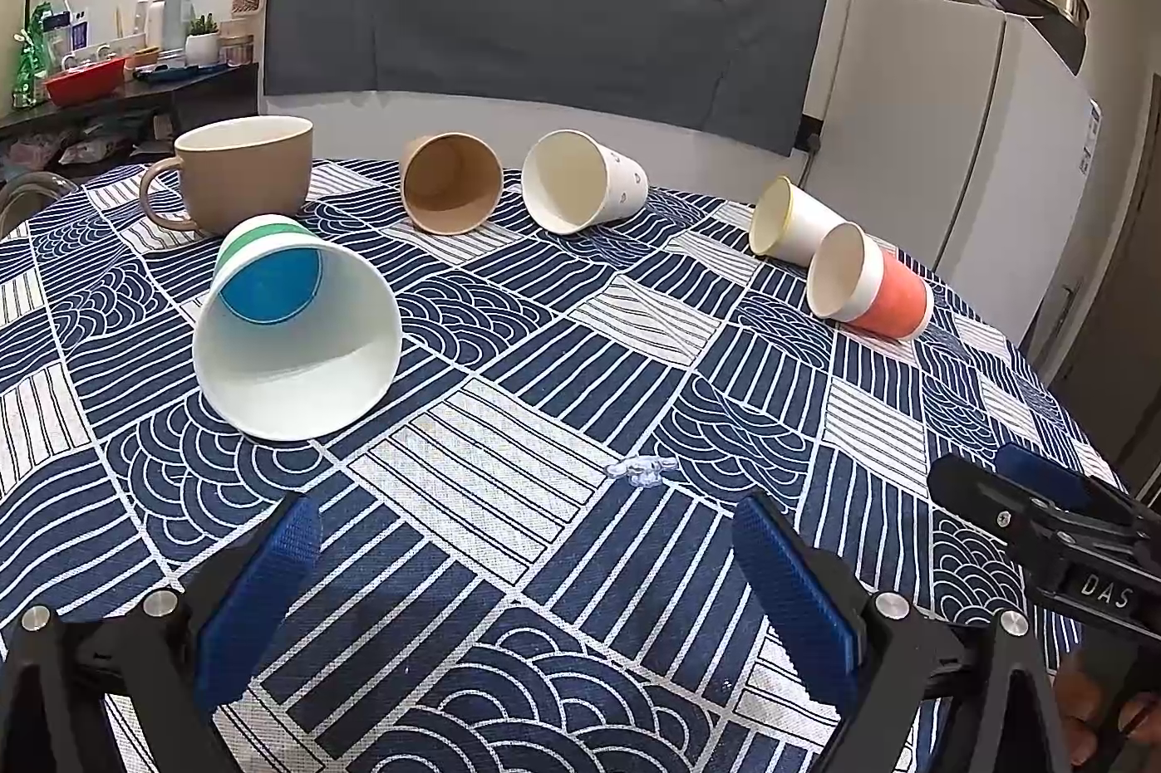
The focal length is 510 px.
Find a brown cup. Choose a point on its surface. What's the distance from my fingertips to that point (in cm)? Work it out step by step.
Where the fingertips would meet: pixel (523, 486), depth ≈ 13.1 cm
Brown cup: pixel (450, 182), depth ≈ 35.5 cm
Forward = object depth - fingertip depth = 35.5 - 13.1 = 22.4 cm
Right of the fingertips ≈ -5.3 cm
Down from the fingertips ≈ -15.9 cm
Total distance = √(forward² + right² + down²) = √(22.4² + (-5.3)² + (-15.9)²) = 28.0 cm
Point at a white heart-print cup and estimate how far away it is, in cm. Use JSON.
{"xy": [581, 182], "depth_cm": 35.2}
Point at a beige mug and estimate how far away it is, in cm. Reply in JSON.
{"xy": [246, 170], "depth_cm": 26.3}
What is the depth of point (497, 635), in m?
0.128
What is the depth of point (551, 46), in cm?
84.8
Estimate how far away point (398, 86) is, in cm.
86.9
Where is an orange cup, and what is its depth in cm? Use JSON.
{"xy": [867, 281], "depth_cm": 28.7}
